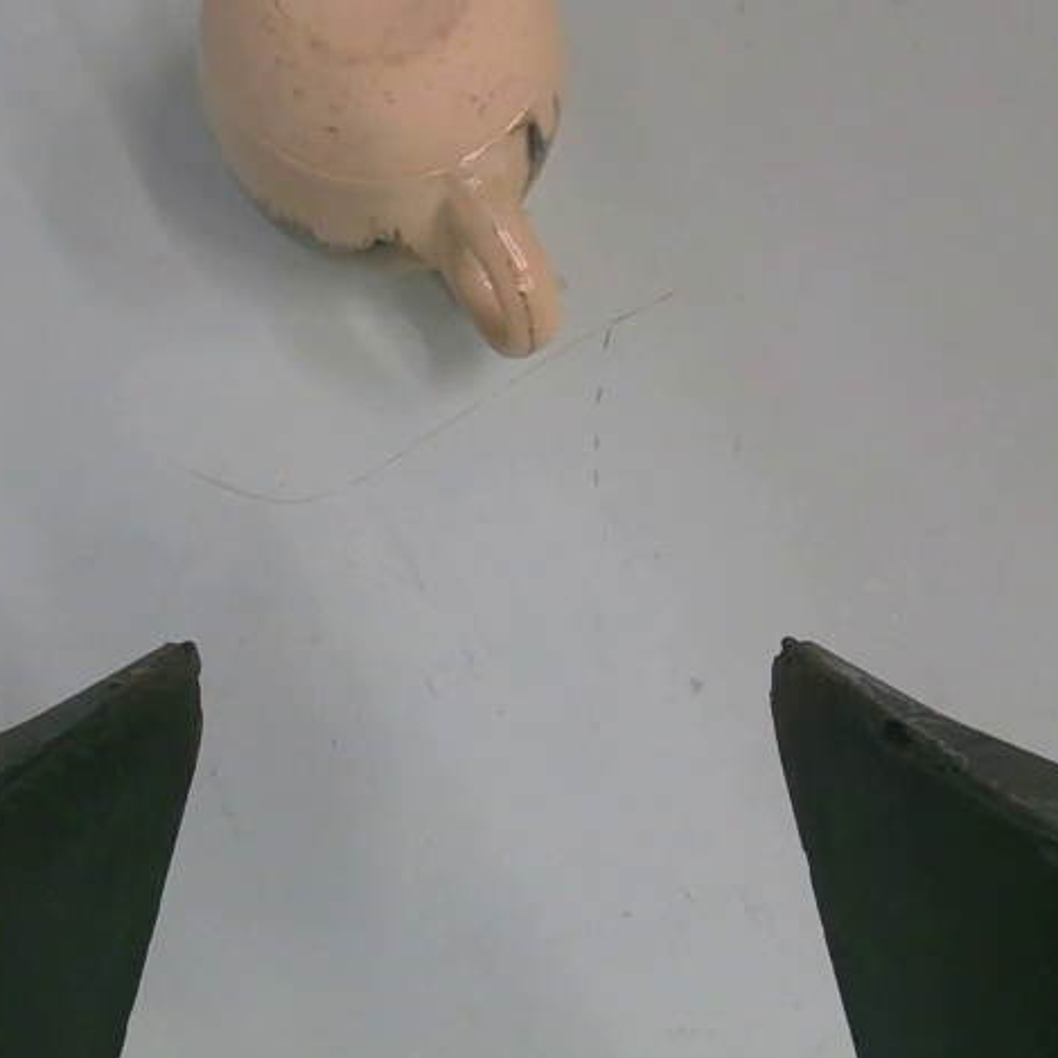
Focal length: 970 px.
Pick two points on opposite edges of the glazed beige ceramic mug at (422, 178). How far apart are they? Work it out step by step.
True span ≈ 8.1 cm
Endpoints: (237, 178), (535, 178)
Span in the image = 535 − 237 = 298 px
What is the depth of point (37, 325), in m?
0.31
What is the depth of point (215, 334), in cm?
31.1
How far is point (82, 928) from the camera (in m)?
0.10
